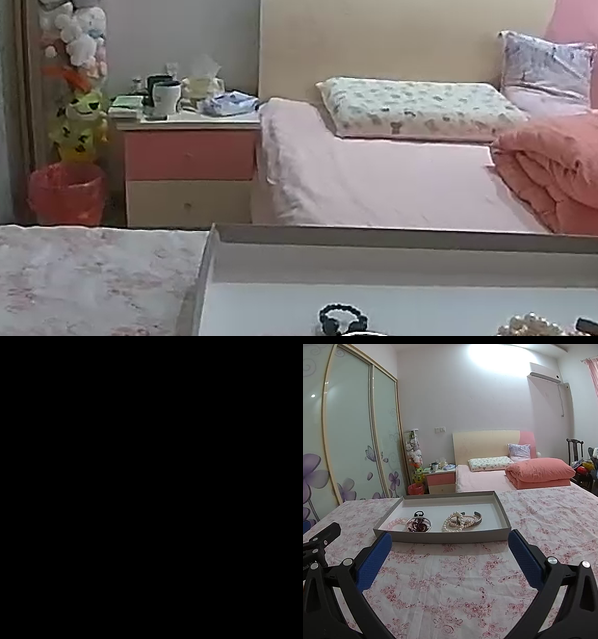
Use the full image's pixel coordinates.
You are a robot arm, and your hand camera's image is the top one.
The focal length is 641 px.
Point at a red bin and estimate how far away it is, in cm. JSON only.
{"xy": [65, 192], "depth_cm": 202.2}
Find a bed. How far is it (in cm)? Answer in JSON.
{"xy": [443, 174], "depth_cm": 165.8}
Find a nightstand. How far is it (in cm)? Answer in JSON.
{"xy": [188, 169], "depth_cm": 212.2}
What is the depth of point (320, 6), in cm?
221.0
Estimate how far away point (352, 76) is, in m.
2.29
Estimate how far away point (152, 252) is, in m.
0.50
